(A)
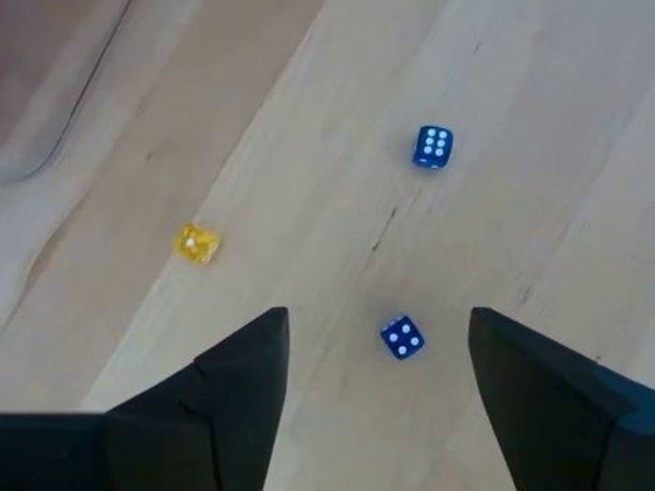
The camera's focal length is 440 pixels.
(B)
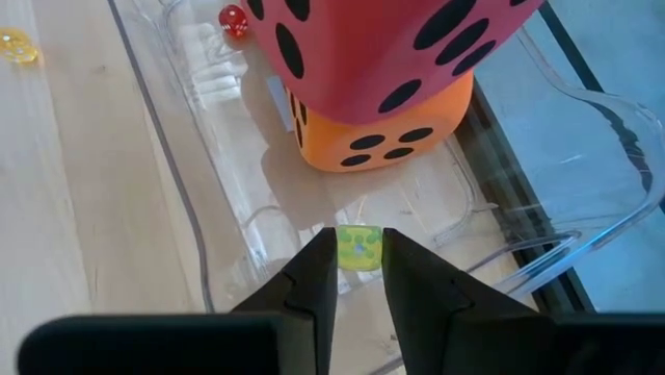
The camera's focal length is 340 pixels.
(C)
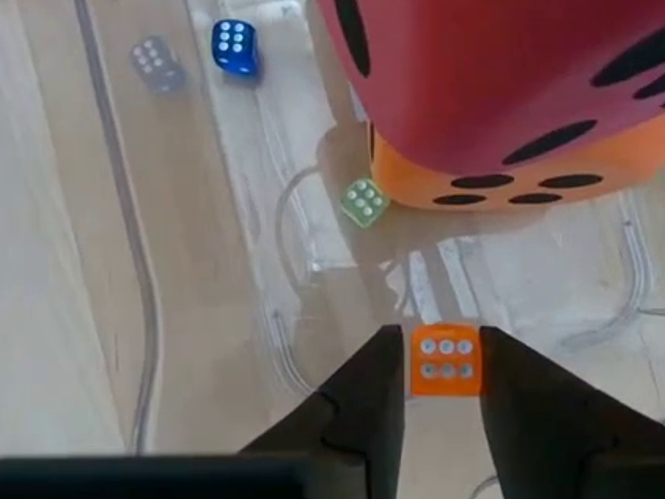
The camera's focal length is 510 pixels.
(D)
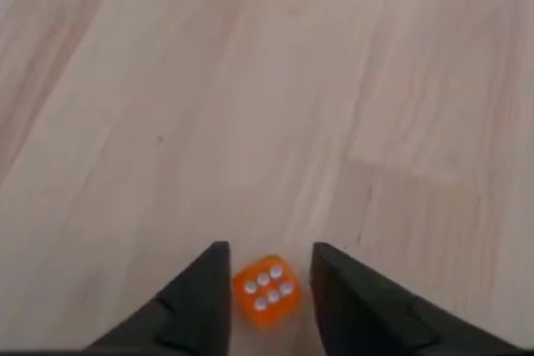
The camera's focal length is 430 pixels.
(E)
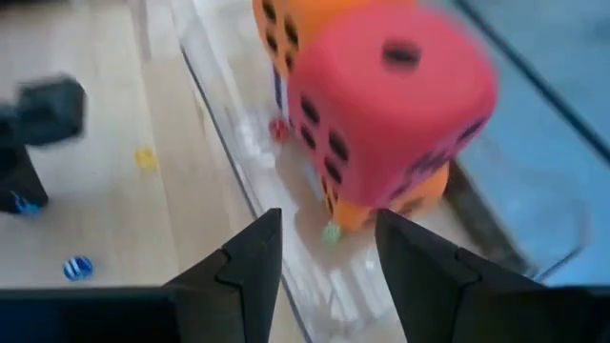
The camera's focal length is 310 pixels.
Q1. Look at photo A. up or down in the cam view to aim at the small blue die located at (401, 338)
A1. down

